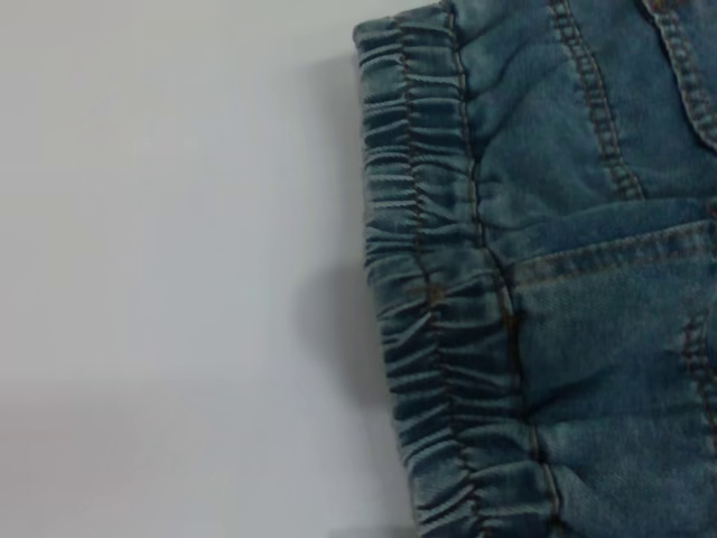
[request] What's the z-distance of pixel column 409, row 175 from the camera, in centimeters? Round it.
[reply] approx. 27 centimeters
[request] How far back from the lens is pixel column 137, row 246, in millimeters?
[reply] approx. 271 millimeters
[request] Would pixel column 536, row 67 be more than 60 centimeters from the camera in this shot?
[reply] no
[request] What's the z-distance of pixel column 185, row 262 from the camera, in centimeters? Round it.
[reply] approx. 27 centimeters
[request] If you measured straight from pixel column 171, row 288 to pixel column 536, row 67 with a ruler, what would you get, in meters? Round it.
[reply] approx. 0.17 meters
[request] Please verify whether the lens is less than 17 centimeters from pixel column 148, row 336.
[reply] no
